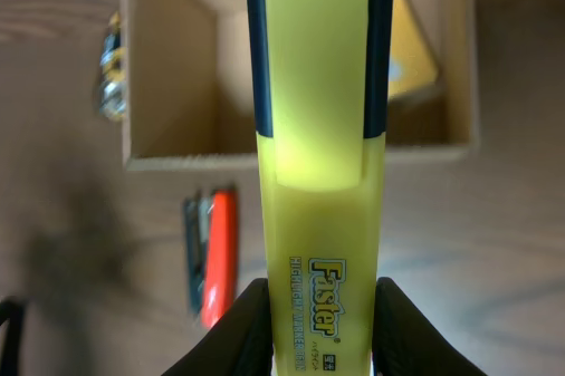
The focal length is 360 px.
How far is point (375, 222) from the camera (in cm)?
7.4
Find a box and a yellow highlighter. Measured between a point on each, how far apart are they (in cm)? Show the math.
Box: at (190, 128), depth: about 26.6 cm
Yellow highlighter: at (318, 15), depth: about 6.0 cm
Difference in the image plane: about 9.5 cm
Depth difference = 26.6 - 6.0 = 20.6 cm
Distance = sqrt(difference in the image plane^2 + depth difference^2) = sqrt(9.5^2 + 20.6^2) = 22.7 cm
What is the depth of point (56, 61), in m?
0.346
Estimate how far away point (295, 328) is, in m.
0.081
